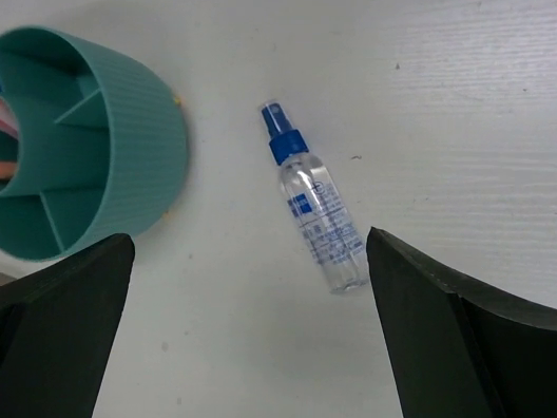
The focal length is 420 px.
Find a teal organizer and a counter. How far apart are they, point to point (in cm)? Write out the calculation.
Teal organizer: pixel (140, 148), depth: about 25.1 cm
Counter: pixel (473, 58), depth: about 24.2 cm
Difference in the image plane: about 20.3 cm
Depth difference = 25.1 - 24.2 = 0.9 cm
Total distance = sqrt(difference in the image plane^2 + depth difference^2) = sqrt(20.3^2 + 0.9^2) = 20.3 cm
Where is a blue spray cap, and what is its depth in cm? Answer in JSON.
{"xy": [277, 127], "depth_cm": 27.0}
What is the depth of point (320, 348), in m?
0.289
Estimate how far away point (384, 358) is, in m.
0.272
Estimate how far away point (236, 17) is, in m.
0.299
